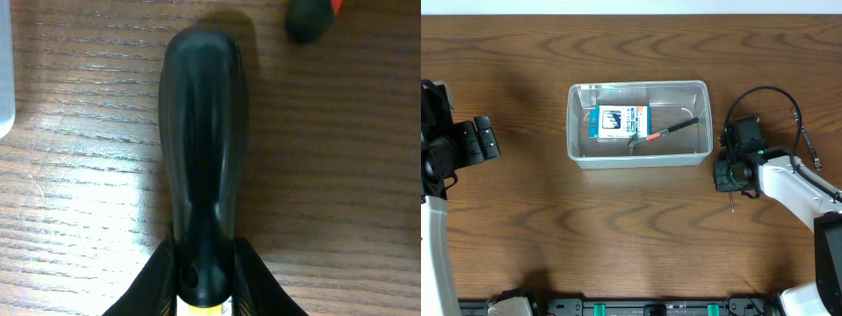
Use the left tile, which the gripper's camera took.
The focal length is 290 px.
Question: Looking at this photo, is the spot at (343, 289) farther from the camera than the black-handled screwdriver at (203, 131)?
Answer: yes

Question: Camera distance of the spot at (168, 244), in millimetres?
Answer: 85 mm

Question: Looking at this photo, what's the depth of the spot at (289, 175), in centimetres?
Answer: 9.2 cm

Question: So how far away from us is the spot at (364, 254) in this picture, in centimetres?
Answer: 9.8 cm

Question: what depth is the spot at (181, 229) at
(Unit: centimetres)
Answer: 7.7 cm

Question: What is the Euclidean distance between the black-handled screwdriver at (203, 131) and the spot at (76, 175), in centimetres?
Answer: 5.0 cm

